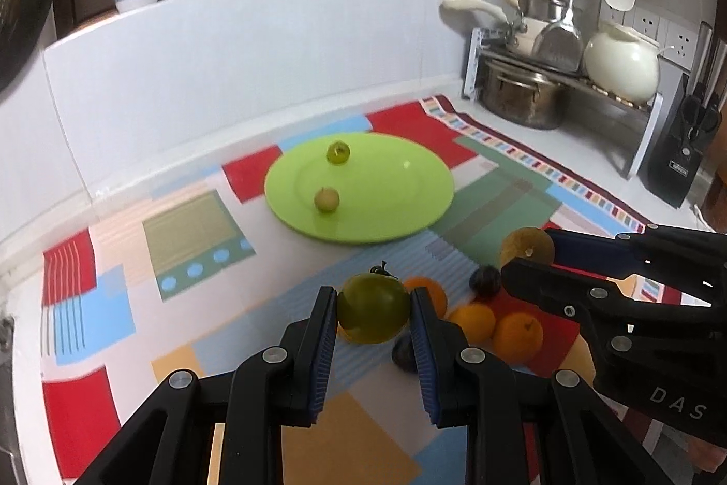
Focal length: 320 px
How far away does the steel pot at 519,96 sit from the point where this was shot, in centimetres? 53.8
How far away does the green tomato at 372,303 sit from the point where this was shot, in centimetres? 10.8
How far away does the green plate at 392,184 sit from the point where this was shot, in centimetres? 38.5
How wide does the green tomato at 372,303 measure, in centimetres? 2.7
